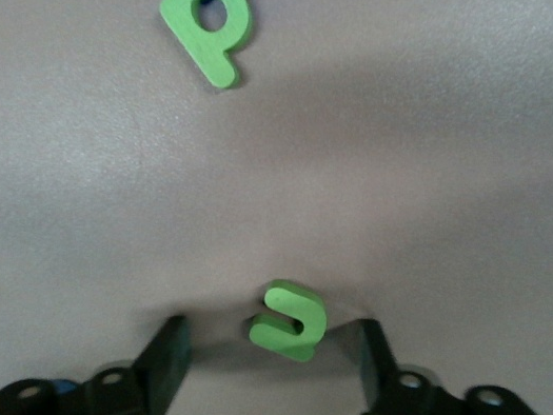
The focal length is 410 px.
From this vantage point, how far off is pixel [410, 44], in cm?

12.9

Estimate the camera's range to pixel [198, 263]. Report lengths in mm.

149

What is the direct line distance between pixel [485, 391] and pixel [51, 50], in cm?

16.6

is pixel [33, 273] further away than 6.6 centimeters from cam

Yes

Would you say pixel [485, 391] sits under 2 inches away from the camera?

No

